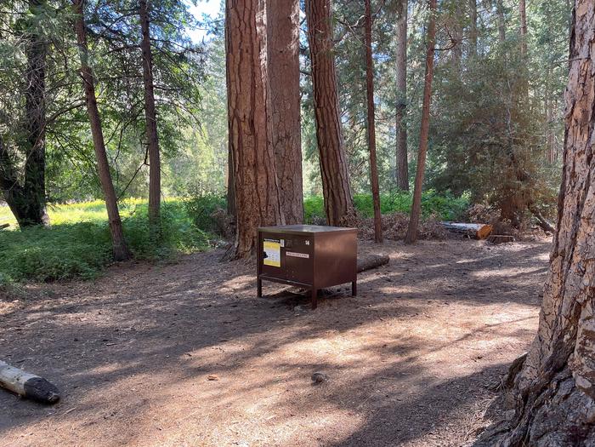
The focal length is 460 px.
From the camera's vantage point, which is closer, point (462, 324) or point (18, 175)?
point (462, 324)

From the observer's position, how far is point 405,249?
32.0 ft

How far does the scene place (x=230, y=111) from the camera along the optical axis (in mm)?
8461

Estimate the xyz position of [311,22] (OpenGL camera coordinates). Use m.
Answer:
(0.34, 4.81, -10.92)

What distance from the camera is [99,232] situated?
11477 millimetres

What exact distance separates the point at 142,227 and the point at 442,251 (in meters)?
7.24

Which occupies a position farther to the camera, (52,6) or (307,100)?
(307,100)

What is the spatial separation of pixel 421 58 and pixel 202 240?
15.7 m

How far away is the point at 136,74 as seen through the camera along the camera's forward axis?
438 inches

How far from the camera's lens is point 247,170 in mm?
8445

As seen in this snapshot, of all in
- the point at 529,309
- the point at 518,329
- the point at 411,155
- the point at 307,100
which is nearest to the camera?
the point at 518,329

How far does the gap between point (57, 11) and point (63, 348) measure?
23.0 feet

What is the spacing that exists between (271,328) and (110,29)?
941 centimetres

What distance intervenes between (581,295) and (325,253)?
3828 mm

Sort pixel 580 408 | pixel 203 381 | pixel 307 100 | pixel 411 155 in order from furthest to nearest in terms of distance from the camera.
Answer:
pixel 411 155, pixel 307 100, pixel 203 381, pixel 580 408

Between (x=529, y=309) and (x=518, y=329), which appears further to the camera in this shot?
(x=529, y=309)

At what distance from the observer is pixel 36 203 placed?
45.2 feet

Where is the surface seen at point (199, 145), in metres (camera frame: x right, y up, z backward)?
(-9.74, 7.76, -45.16)

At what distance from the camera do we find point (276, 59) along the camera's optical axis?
10625 mm

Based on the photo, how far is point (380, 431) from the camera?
2.80 metres

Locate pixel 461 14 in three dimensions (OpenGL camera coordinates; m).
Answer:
(3.32, 4.20, -9.18)

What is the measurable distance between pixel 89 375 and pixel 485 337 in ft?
12.3

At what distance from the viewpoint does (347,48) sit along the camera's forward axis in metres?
9.98
